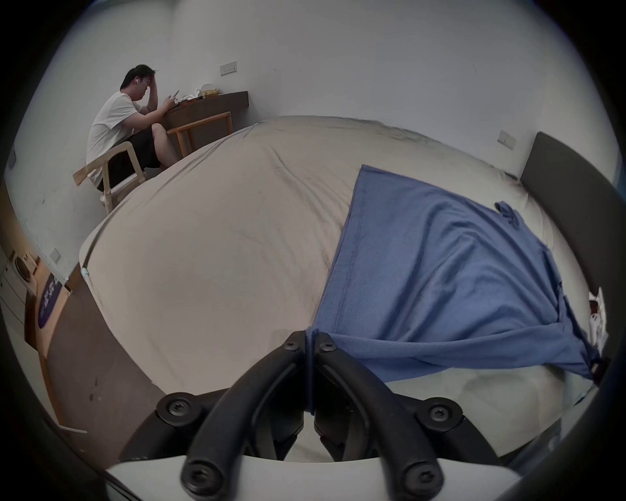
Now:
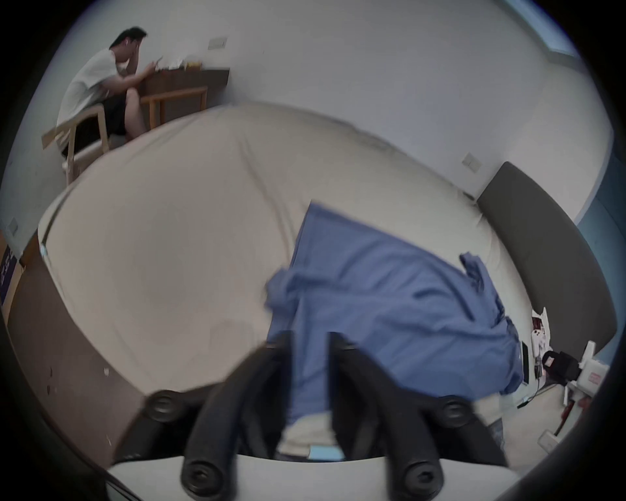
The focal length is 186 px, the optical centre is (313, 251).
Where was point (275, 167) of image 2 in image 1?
[310, 171]
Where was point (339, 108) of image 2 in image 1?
[364, 107]
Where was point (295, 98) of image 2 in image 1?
[318, 106]
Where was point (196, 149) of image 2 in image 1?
[228, 166]
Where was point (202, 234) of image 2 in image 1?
[240, 241]
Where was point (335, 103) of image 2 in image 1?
[359, 103]
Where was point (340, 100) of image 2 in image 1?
[363, 100]
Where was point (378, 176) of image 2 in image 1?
[416, 166]
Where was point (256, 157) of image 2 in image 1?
[289, 164]
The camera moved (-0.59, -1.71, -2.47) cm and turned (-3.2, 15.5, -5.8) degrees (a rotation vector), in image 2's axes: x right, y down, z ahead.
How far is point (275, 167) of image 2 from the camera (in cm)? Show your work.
Match in image 1: (310, 171)
Lens distortion: too large to triangulate
Depth ~ 42.3 cm
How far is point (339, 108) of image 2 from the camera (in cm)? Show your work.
Match in image 1: (364, 107)
Lens distortion: too large to triangulate
Depth ~ 101.9 cm
